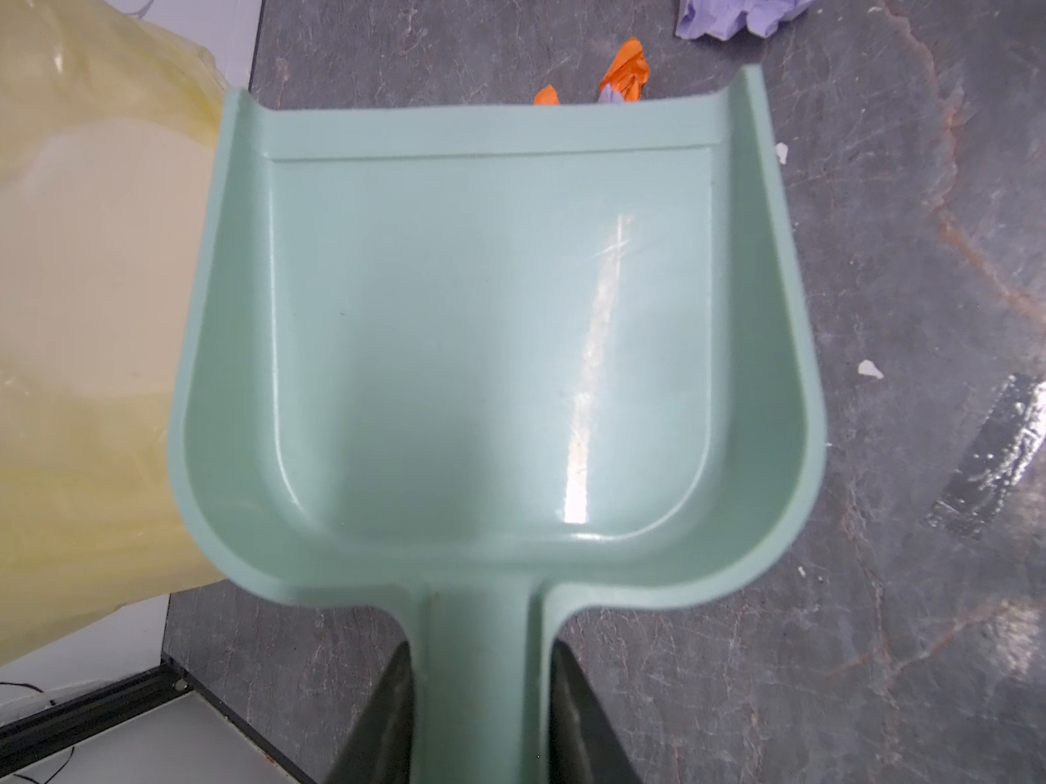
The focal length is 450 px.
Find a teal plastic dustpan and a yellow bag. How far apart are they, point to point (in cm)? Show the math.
Teal plastic dustpan: pixel (499, 420), depth ≈ 11.9 cm
Yellow bag: pixel (33, 118), depth ≈ 11.4 cm
Gap across the image ≈ 14.0 cm
Depth gap = 11.9 − 11.4 = 0.5 cm
Distance = √(gap across the image² + depth gap²) = √(14.0² + 0.5²) = 14.0 cm
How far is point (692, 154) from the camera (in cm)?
12.3
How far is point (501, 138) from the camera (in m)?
0.13
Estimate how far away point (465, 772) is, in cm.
7.6
